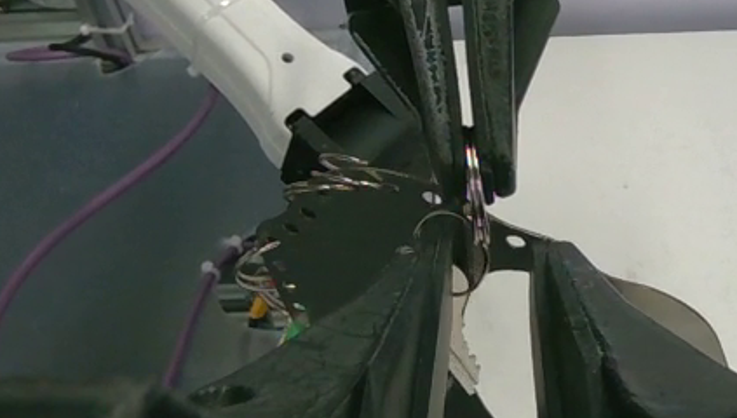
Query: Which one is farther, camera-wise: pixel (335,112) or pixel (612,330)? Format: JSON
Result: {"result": "pixel (335,112)"}
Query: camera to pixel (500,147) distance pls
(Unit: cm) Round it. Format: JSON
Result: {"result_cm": 14}
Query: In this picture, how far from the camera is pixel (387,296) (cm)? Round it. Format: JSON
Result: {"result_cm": 11}
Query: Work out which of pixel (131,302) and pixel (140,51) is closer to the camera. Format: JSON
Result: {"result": "pixel (131,302)"}
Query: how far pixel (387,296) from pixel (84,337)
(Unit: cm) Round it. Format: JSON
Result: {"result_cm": 48}
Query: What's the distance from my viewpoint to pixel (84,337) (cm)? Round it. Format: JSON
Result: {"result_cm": 55}
